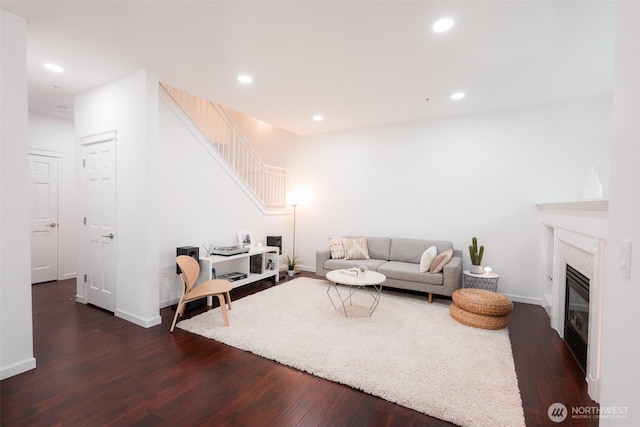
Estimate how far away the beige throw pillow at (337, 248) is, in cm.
494.5
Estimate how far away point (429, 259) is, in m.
4.117
